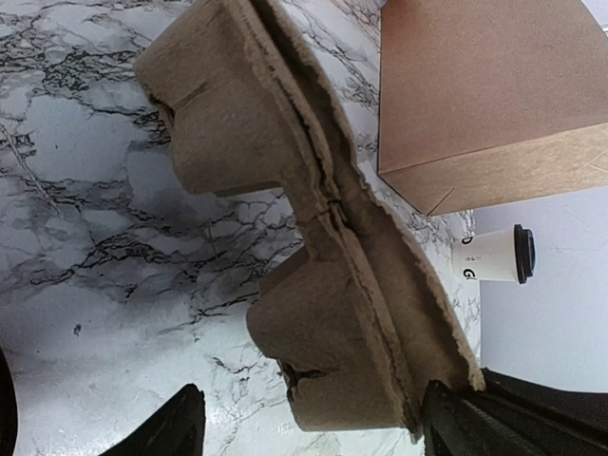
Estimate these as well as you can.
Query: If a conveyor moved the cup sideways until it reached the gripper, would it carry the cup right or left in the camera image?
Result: left
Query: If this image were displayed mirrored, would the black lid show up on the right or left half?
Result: left
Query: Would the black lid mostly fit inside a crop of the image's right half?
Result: yes
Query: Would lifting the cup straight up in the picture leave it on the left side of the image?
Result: no
